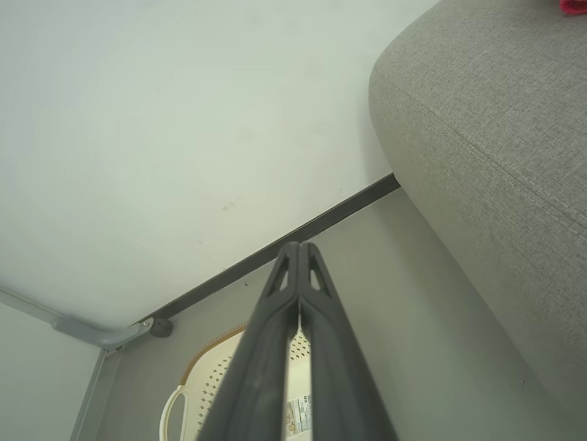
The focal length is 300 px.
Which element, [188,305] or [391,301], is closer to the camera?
[391,301]

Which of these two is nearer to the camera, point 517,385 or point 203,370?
point 517,385

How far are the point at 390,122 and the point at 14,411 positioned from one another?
3.331 feet

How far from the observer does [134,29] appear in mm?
492

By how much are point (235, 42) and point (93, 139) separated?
323 mm

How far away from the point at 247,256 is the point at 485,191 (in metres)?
0.658

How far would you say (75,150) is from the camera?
0.605 metres

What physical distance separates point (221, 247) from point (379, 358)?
0.475 meters

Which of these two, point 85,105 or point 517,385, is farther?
point 85,105

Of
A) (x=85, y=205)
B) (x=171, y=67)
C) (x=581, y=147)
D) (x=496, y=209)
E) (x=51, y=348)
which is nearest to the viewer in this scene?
(x=581, y=147)

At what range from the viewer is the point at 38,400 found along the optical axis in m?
0.730

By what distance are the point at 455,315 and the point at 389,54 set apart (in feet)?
1.345

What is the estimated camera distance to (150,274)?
82.7cm

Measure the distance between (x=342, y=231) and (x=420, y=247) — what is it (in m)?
0.204

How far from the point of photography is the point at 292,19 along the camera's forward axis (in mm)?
495

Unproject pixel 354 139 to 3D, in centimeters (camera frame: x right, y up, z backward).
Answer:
(12.8, 16.7, -63.5)

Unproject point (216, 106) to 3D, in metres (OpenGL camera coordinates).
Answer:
(-0.139, 0.206, -0.573)

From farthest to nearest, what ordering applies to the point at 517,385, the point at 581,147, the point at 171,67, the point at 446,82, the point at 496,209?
the point at 171,67
the point at 517,385
the point at 446,82
the point at 496,209
the point at 581,147

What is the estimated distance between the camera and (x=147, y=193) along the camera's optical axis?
2.211 feet

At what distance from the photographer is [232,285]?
2.821 ft

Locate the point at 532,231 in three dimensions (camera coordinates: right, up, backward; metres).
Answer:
(0.160, -0.007, -0.189)

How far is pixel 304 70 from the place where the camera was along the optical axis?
1.787 ft

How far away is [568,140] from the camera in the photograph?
0.591ft
